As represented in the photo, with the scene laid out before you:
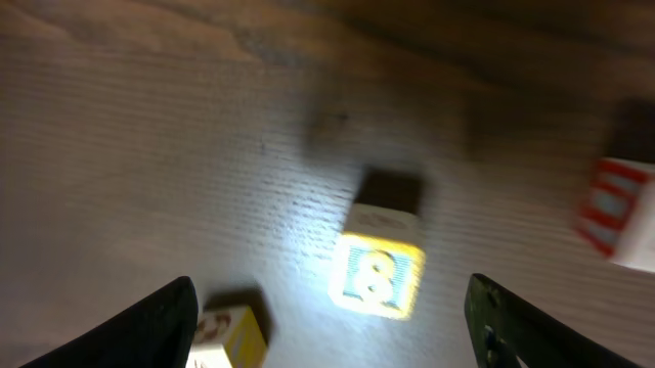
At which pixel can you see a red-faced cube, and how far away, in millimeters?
(619, 209), 106 millimeters

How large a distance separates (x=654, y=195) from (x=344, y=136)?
9.9 cm

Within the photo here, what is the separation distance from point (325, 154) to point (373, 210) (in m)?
0.030

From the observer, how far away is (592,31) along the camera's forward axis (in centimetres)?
11.1

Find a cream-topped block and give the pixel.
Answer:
(378, 268)

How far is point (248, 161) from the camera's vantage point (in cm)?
14.9

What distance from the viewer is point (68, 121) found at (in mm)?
162

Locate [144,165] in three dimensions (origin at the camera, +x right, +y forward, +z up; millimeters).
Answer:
(-87, 160, 9)

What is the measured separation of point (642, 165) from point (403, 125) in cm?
7.8

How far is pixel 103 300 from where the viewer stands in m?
0.191

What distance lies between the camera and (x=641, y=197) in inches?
3.86

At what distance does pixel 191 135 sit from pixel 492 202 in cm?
13.3

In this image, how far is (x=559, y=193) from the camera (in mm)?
127

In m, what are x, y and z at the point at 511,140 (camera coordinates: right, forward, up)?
(0.071, 0.125, 0.016)

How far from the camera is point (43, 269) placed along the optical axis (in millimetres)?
194

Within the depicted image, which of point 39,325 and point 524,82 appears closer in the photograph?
point 524,82

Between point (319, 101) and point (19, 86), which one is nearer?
point (319, 101)

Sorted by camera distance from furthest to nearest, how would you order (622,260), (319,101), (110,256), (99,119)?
(110,256) → (99,119) → (319,101) → (622,260)

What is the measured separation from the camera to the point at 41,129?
16.6 centimetres
